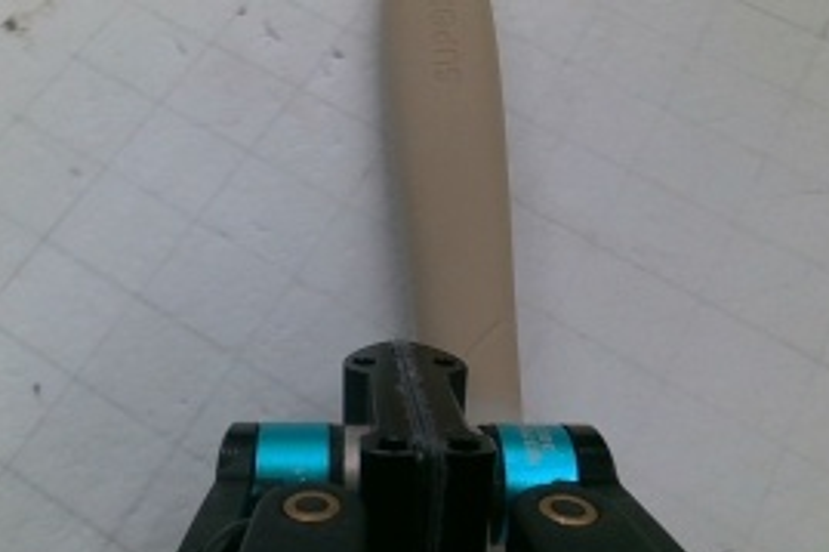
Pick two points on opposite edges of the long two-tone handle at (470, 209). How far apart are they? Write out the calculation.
Real size: about 2.0 cm
Edges: (408, 214), (509, 207)
Size in pixels = sqrt((509 - 408)^2 + (214 - 207)^2) = 101 px
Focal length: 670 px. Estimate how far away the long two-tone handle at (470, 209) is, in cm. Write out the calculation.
Depth = focal length * real size / size in pixels = 670 * 2.0 / 101 = 13.3 cm
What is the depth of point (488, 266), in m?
0.120
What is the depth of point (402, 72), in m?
0.144
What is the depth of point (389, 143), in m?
0.143
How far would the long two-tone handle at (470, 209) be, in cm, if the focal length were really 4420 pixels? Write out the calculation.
Depth = focal length * real size / size in pixels = 4420 * 2.0 / 101 = 87.5 cm
